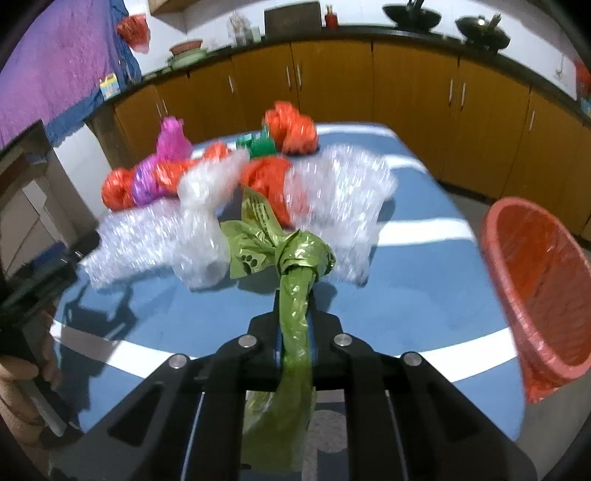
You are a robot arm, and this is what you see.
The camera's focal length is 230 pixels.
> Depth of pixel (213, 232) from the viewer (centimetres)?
~16.6 centimetres
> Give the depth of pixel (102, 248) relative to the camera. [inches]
~7.9 inches
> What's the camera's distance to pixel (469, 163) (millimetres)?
~796 millimetres
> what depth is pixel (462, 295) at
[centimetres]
~14.7 centimetres
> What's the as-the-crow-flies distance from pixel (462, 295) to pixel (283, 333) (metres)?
~0.156 metres
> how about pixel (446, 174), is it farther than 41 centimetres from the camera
yep
